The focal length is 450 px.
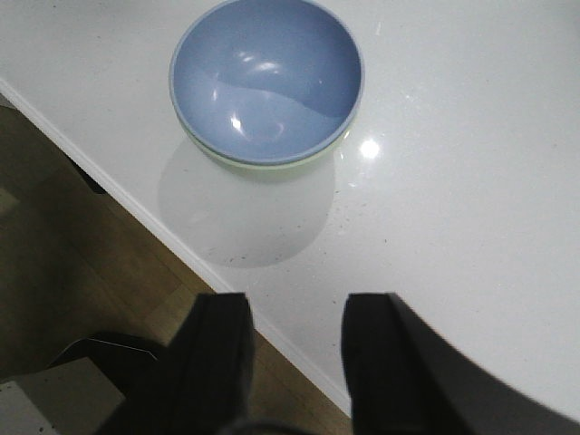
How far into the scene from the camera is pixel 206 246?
33.5 centimetres

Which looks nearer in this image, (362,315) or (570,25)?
(362,315)

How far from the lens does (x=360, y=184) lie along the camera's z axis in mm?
356

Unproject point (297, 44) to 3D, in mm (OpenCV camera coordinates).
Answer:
(8, -127, 352)

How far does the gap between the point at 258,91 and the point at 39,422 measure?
22.74 inches

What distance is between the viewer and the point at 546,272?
12.86 inches

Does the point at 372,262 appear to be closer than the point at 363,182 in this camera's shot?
Yes

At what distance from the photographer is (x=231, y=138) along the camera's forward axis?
35.2 cm

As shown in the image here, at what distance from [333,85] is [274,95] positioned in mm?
53

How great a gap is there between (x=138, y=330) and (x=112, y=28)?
0.839 metres

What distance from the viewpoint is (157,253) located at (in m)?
1.167

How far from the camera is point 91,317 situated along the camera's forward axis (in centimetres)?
110.4

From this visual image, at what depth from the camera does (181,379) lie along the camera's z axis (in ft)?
0.264

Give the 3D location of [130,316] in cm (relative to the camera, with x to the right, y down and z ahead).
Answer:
(-38.4, 27.0, 110.3)

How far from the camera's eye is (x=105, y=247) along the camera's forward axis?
3.855 ft

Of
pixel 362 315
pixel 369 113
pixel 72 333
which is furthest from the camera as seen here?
pixel 72 333

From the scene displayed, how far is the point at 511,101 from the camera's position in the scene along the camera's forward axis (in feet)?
1.276

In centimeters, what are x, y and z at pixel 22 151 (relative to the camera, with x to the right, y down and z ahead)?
(-76.0, -15.9, 129.3)

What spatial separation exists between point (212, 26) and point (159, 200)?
137 millimetres

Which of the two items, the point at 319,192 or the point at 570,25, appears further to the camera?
the point at 570,25

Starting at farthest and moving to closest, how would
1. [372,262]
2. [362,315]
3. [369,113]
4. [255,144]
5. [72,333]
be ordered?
[72,333] → [369,113] → [255,144] → [372,262] → [362,315]

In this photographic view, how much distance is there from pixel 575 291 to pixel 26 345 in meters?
1.152

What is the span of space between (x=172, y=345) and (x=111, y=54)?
385mm
